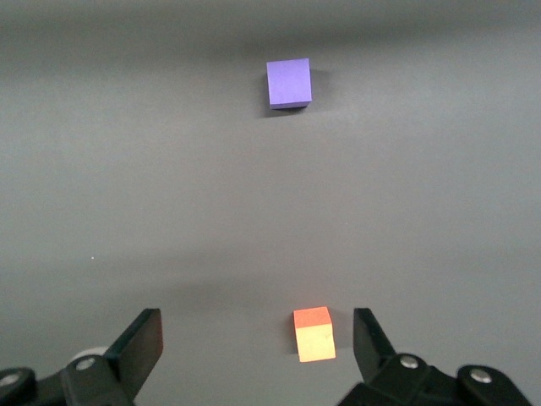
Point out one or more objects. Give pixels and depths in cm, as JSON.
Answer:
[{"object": "orange block", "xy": [314, 336], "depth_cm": 53.8}]

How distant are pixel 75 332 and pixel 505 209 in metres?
0.808

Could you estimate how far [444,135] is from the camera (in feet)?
1.780

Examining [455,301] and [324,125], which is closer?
[324,125]

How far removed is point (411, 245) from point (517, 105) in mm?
288

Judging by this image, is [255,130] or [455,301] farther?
[455,301]

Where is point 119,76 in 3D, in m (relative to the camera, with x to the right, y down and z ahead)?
(-0.251, -0.210, 0.533)

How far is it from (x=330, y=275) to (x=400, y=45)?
400 mm

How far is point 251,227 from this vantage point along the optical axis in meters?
0.571

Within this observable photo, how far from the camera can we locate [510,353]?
60.4 cm

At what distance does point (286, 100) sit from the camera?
1.576ft

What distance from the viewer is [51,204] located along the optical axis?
0.567m

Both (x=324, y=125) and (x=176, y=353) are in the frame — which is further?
(x=176, y=353)

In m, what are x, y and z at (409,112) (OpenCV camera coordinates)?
(0.226, -0.152, 0.537)

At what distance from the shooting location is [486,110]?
53.5 centimetres

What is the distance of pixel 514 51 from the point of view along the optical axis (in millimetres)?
521

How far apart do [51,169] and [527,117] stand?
2.648 feet

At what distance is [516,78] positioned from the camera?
52.7 centimetres
